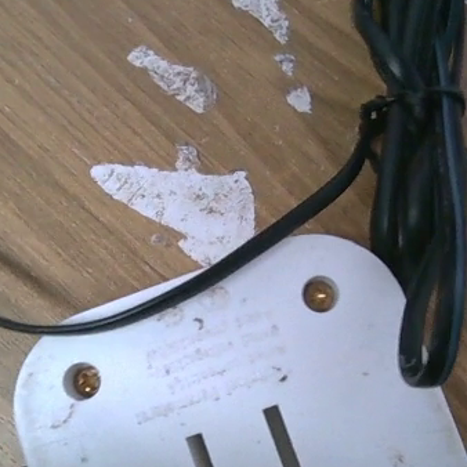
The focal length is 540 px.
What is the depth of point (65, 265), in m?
0.102
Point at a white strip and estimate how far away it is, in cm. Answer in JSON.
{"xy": [178, 80], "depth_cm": 10.6}
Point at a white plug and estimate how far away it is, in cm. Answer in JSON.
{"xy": [241, 466], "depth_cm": 8.1}
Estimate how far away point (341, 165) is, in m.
0.104
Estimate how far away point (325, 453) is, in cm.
8.1
